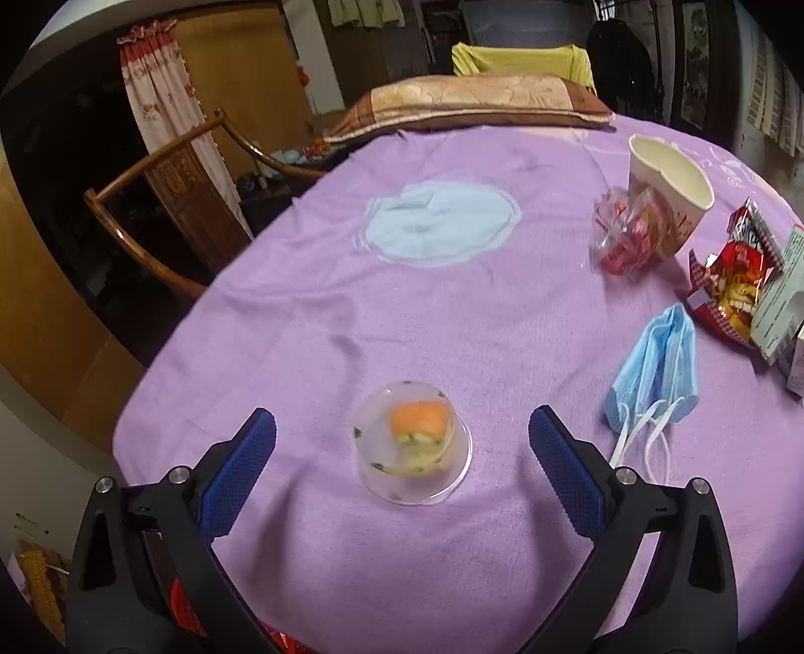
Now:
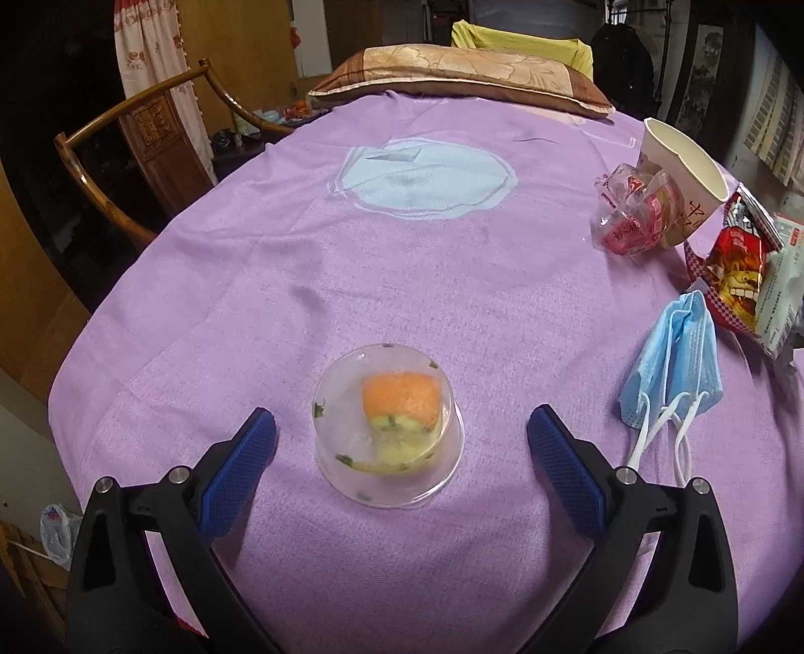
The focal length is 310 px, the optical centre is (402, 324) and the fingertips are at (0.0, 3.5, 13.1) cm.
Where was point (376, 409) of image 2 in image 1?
[400, 430]
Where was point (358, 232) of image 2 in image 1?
[382, 284]
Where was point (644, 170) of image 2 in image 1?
[631, 191]
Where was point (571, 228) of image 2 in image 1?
[568, 256]
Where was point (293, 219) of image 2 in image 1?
[325, 274]
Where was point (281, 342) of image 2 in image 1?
[326, 382]
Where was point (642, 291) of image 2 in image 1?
[635, 307]
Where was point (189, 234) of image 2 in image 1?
[236, 292]
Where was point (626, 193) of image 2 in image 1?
[614, 218]
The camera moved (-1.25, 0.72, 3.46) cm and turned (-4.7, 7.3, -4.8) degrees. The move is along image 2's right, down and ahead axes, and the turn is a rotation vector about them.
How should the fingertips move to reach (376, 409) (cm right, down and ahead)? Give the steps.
Same point in image 1: (400, 430)
Lens distortion: small
Corrected for the turn = (400, 430) rotated by (4.7, -7.3, 4.8) degrees = (353, 401)
Disparity in x = 353 - 376 = -23 px
Pixels from centre = 353 - 402 = -49 px
Depth = (focal length * move right - pixels from centre * move ahead) / disparity = (310 * (-1.25) - (-49) * 3.46) / (-23) = (-387.5 - (-169.54)) / (-23) = -217.96 / (-23) = 9.5 cm
Right of the camera = (x - centre x) * depth / focal length = (376 - 402) * 9.5 / 310 = -0.8 cm
Down from the camera = (y - centre y) * depth / focal length = (409 - 324) * 9.5 / 310 = 2.6 cm
From the fingertips = (right, down, depth) - fingertips = (-0.8, 2.6, 9.5) - (0.0, 3.5, 13.1) = (-0.8, -0.9, -3.6) cm
Between the fingers? maybe
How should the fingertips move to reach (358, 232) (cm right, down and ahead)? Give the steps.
Same point in image 1: (382, 284)
Lens distortion: too large to triangulate
Estimated depth ~ 19.0 cm
Right of the camera ~ -2.9 cm
Down from the camera ~ -5.8 cm
From the fingertips = (right, down, depth) - fingertips = (-2.9, -5.8, 19.0) - (0.0, 3.5, 13.1) = (-2.9, -9.3, 5.9) cm
Between the fingers? no
